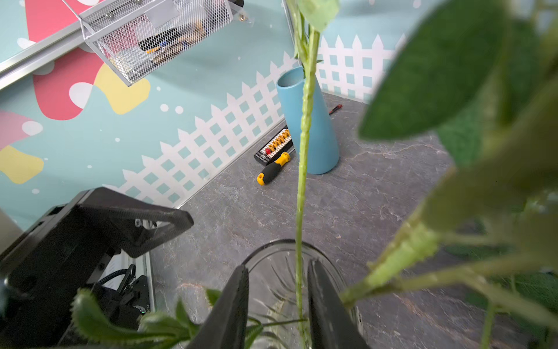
With the origin at the blue vase near <322, 147> and x increasing to the left in the image, is the stem near <491, 310>'s x coordinate negative or positive?

negative

If we keep only the pixel columns to the right of the stem near <491, 310>'s center, is the blue vase near <322, 147>'s center kept?

no

Would the lens need a longer focus distance for the blue vase near <322, 147> than for the stem near <491, 310>?

yes

